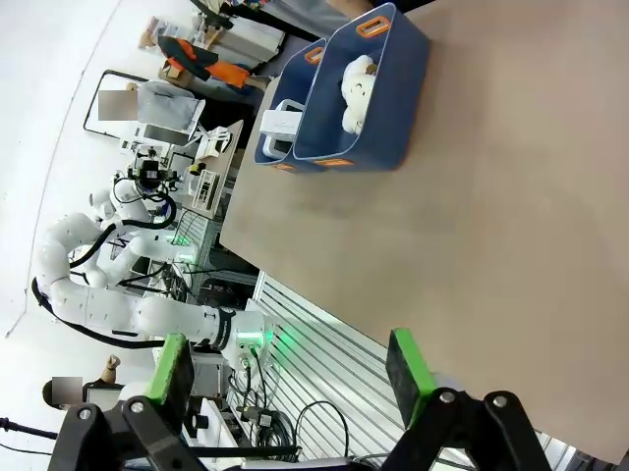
Is the clock seen at <280, 130> less than 50 cm out from the lens?
1) Yes
2) No
-> 2
From where this photo was taken, how far away is the point at <282, 15>?
1) 353 cm
2) 193 cm
3) 105 cm
-> 2
Which is nearer to the camera, would you say: the point at <424, 392> or the point at <413, 85>?
1) the point at <424, 392>
2) the point at <413, 85>
-> 1
Please compute the straight-line distance between the clock seen at <280, 130> and the point at <424, 392>.
1) 67 cm
2) 24 cm
3) 40 cm
-> 1
What's the 3D distance the point at <413, 85> to the point at <571, 103>?
1) 76 cm
2) 25 cm
3) 132 cm
4) 44 cm
-> 2
